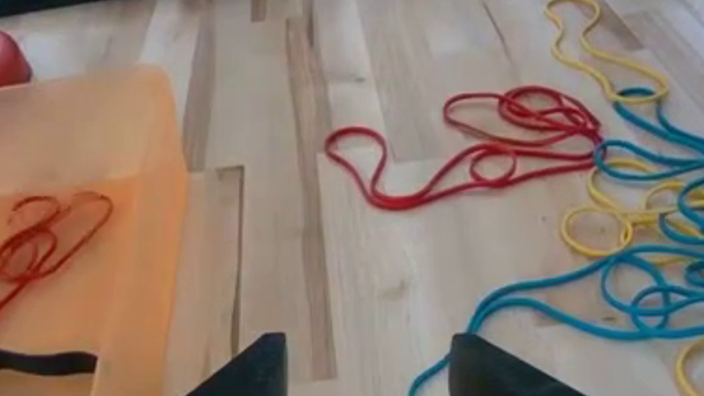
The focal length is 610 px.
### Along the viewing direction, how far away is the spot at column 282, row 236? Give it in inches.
12.4 in

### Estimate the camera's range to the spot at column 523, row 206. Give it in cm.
31.4 cm

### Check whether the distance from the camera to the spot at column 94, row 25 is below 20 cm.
no

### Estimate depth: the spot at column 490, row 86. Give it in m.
0.396 m

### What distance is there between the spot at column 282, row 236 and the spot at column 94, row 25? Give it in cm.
33.4 cm

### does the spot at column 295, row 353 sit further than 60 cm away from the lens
no

